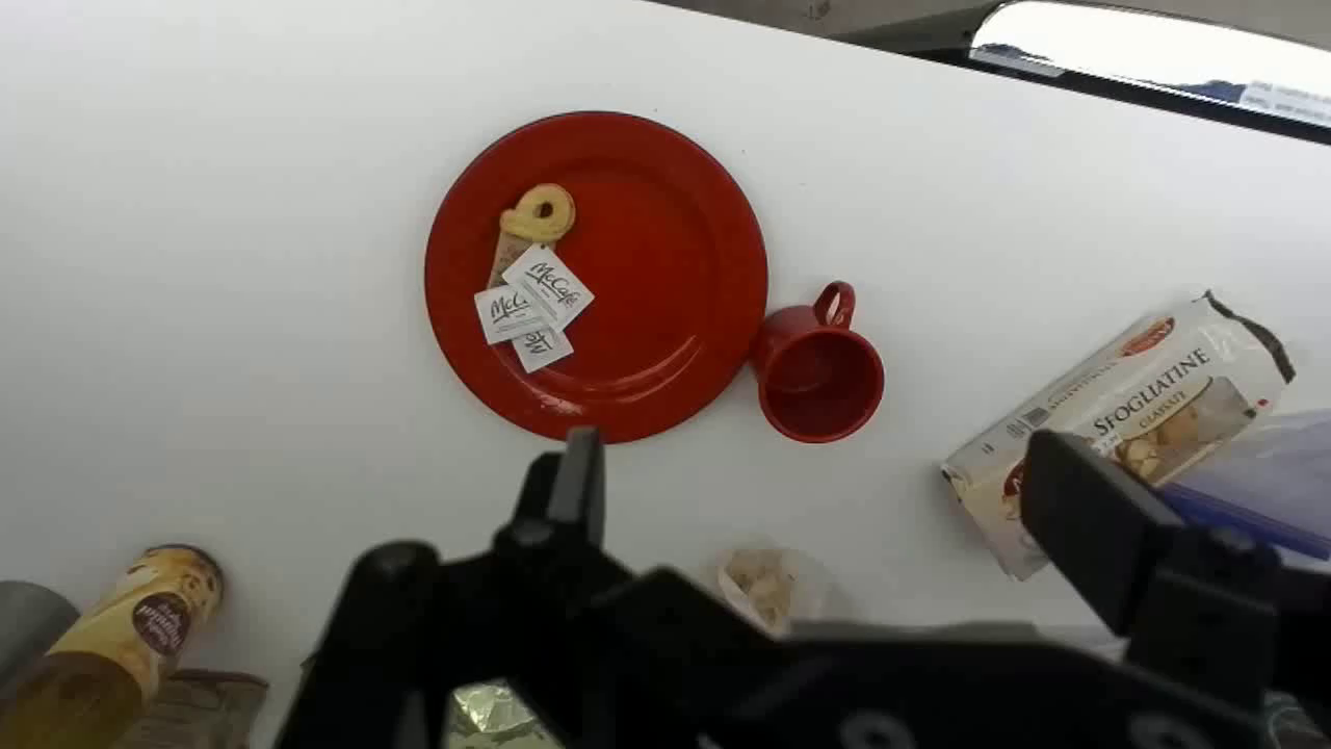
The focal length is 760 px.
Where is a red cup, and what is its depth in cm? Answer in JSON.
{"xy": [823, 385], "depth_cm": 63.2}
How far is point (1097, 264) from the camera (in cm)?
62.2
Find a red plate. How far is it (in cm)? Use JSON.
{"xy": [654, 261], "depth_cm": 59.8}
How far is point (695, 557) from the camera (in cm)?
70.0
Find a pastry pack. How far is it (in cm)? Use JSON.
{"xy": [1133, 417], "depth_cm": 57.8}
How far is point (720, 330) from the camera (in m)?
0.61
